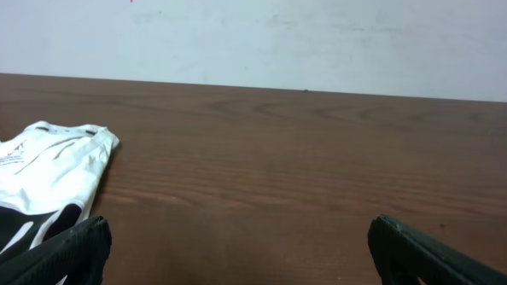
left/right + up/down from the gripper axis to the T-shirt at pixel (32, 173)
22.5 cm to the left, 9.9 cm down
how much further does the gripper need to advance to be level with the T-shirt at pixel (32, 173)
17.5 cm
